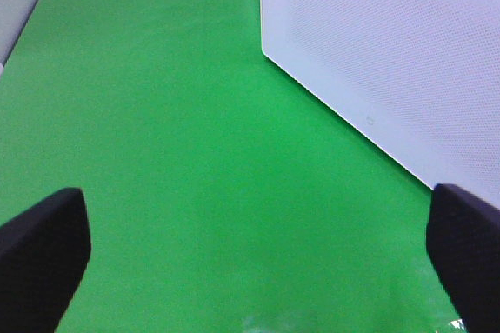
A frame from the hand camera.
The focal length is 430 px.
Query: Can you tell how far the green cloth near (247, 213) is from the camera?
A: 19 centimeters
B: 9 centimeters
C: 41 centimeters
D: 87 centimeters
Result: C: 41 centimeters
